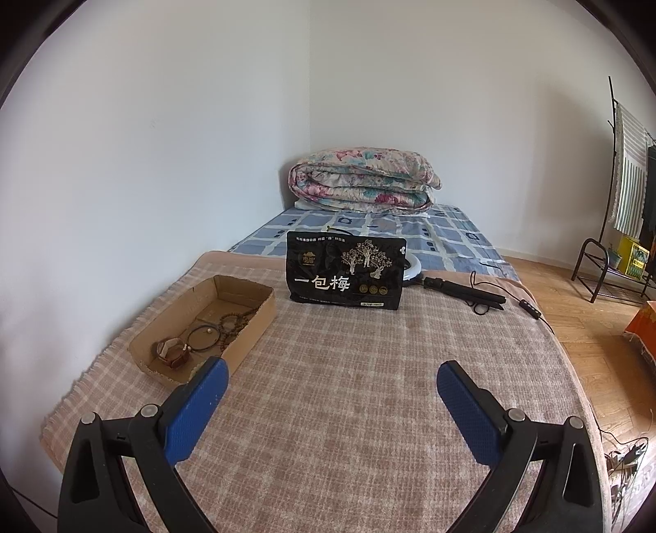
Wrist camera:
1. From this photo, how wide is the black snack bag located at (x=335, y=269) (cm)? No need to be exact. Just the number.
14
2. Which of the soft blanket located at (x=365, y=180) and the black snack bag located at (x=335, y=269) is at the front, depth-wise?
black snack bag
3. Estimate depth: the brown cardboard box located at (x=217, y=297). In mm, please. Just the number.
531
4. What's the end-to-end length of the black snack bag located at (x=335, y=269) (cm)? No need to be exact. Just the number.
23
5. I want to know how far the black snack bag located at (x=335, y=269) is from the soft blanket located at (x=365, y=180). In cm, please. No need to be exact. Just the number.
81
